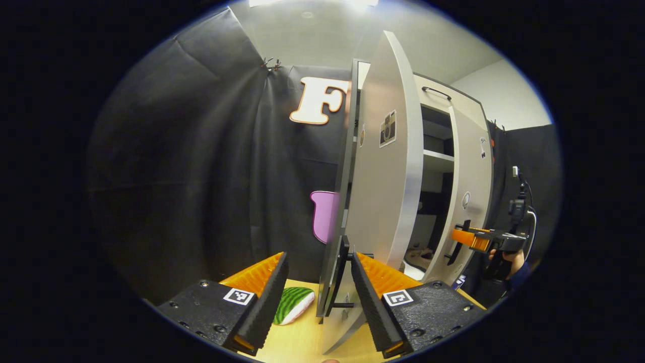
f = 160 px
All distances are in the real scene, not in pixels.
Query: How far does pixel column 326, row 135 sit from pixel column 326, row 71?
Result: 467 mm or so.
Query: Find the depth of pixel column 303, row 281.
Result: I'd estimate 724 mm.
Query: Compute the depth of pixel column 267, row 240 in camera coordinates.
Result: Pixel column 267, row 240 sits about 729 mm away.
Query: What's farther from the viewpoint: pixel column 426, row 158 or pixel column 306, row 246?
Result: It's pixel column 306, row 246.
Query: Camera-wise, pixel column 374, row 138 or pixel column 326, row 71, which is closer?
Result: Pixel column 374, row 138 is nearer.
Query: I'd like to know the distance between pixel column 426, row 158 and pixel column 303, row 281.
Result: Straight line: 868 mm.
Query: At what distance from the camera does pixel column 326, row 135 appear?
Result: It's about 683 mm away.
